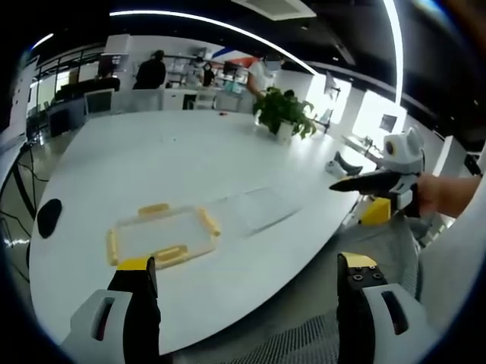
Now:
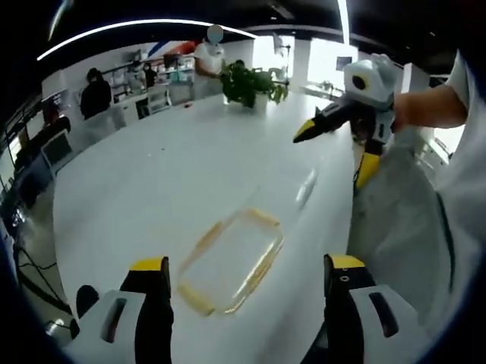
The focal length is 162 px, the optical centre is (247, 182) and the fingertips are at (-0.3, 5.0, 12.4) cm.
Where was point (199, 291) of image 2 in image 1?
[118, 244]
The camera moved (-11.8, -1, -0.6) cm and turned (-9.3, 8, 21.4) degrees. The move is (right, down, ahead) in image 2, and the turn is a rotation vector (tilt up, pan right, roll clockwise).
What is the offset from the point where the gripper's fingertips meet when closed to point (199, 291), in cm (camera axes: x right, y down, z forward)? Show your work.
Match in image 1: (118, 244)
Lens distortion: too large to triangulate
Estimated depth ≈ 18.8 cm
Right of the camera ≈ -6.9 cm
Down from the camera ≈ 15.9 cm
From the fingertips = (right, down, depth) − fingertips = (-6.9, 15.9, 18.8) − (-0.3, 5.0, 12.4) = (-6.6, 10.9, 6.4) cm
Would the fingertips close on that exact spot? no
